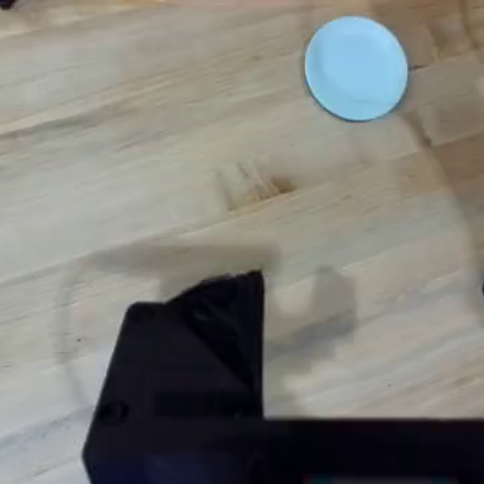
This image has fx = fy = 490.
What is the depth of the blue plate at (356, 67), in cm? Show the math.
True size ≈ 11.8 cm
Edges: (303, 69), (409, 69)
Apparent size = 409 - 303 = 106 px
Depth = focal length · true size / apparent size = 490 · 11.8 / 106 = 54.5 cm
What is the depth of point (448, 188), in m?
0.541
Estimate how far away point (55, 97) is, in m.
0.485
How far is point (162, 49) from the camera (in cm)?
50.5
